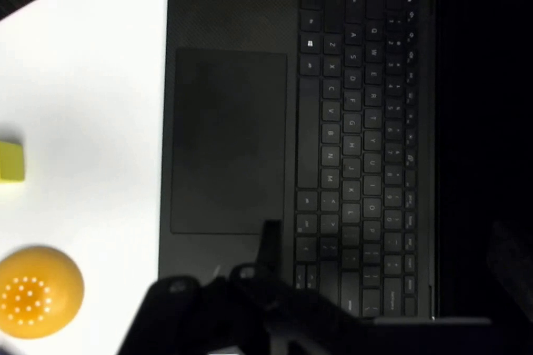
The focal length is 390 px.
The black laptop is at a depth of 12 inches.
